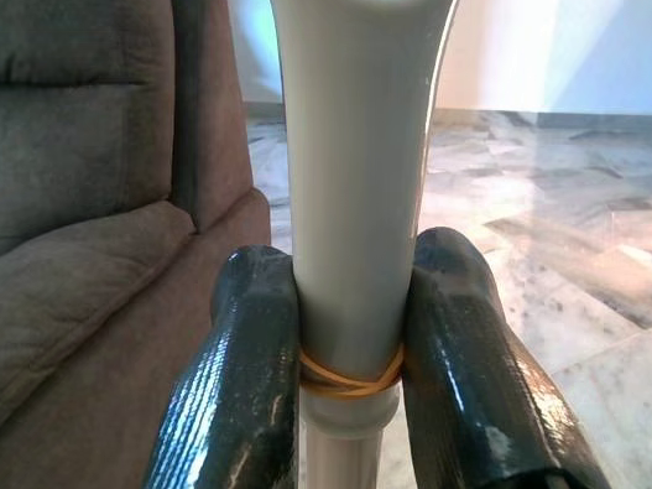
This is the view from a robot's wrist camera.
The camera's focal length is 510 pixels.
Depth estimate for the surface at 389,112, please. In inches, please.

The camera is 2.6 inches from the surface at 389,112.

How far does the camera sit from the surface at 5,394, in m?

That's 0.476 metres.

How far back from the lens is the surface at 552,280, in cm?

141.6 centimetres from the camera.

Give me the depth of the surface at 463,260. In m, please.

Roughly 0.088 metres.

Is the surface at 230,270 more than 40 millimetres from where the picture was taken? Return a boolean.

True

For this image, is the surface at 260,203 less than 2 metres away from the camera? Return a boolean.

True

